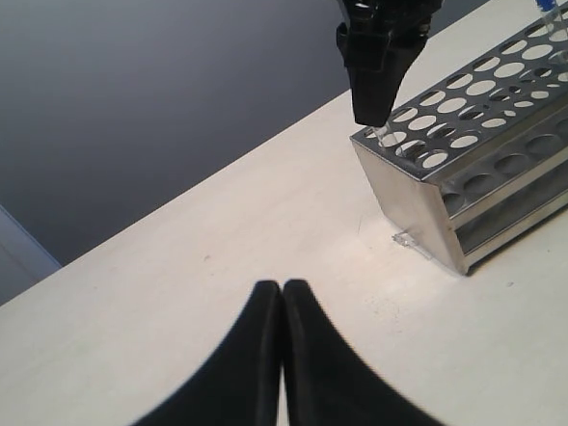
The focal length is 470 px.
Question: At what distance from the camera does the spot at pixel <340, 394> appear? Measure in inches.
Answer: 2.8 inches

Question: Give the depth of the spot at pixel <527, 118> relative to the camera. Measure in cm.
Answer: 32.0 centimeters

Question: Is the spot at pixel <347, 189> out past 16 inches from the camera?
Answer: yep

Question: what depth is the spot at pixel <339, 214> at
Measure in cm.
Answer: 48.5 centimeters

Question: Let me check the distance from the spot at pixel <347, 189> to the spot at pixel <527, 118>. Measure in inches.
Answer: 8.7 inches

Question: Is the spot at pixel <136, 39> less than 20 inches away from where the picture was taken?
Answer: nope

